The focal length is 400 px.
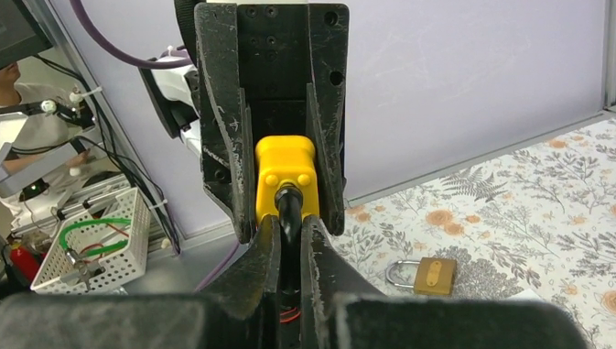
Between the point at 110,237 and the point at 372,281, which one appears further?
the point at 110,237

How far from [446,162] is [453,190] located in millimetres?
184

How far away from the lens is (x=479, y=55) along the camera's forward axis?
81.6 cm

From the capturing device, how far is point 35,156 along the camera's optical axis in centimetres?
68.3

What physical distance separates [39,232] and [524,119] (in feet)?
4.75

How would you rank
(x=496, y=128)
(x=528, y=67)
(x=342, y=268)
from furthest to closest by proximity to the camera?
1. (x=496, y=128)
2. (x=528, y=67)
3. (x=342, y=268)

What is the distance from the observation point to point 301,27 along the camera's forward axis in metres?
0.21

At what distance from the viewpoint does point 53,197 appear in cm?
125.6

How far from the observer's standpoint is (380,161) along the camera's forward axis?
897 millimetres

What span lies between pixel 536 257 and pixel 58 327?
0.64 metres

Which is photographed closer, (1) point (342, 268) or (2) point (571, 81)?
(1) point (342, 268)

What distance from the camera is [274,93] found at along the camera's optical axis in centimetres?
22.1

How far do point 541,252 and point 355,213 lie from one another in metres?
0.32

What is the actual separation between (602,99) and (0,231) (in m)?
3.04

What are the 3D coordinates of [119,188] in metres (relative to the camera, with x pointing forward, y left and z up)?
(1.262, 0.614, -0.045)

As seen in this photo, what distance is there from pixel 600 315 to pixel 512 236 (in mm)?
162

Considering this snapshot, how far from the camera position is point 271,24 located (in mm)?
211

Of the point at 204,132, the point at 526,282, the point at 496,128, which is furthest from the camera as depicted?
the point at 496,128

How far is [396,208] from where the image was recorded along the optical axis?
0.76 meters

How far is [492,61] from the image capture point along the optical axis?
82.7 cm

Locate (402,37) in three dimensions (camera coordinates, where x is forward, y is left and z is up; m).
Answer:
(0.779, -0.183, 0.268)

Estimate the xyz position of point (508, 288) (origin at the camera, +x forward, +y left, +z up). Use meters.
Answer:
(0.538, -0.269, -0.153)

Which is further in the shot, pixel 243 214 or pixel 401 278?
pixel 401 278
